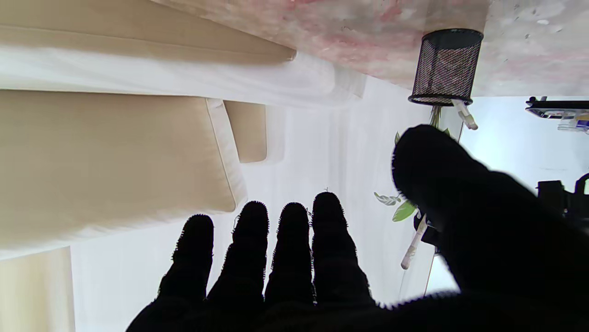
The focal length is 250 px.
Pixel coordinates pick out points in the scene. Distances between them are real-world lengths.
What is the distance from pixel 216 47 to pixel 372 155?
1.848 feet

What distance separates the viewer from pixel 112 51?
1.179 ft

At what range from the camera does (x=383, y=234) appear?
88.0 centimetres

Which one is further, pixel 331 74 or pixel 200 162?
pixel 331 74

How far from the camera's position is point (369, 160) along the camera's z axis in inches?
31.50

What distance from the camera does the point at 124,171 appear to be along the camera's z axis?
0.380m

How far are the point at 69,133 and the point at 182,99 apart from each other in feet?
0.534

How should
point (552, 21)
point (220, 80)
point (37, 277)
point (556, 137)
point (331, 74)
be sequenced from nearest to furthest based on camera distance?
point (552, 21), point (37, 277), point (220, 80), point (331, 74), point (556, 137)

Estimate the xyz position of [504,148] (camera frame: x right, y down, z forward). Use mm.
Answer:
(948, -71, 1081)

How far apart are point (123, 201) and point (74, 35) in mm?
238

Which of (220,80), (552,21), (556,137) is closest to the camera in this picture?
(552,21)

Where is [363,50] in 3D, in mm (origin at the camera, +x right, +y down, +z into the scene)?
(152, -225, 493)

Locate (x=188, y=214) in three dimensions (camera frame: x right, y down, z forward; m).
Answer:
(-0.172, 0.087, 0.444)

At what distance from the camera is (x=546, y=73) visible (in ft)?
1.539

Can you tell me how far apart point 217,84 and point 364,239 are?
2.115ft

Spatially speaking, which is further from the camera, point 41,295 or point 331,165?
point 331,165

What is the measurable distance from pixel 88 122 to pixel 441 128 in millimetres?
1078

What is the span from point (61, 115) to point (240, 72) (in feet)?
0.926

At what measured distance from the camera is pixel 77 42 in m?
0.335

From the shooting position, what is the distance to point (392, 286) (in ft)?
3.130

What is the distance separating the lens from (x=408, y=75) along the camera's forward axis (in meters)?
0.628

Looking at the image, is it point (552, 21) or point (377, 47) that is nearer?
point (552, 21)

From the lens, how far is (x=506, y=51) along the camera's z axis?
0.401 m
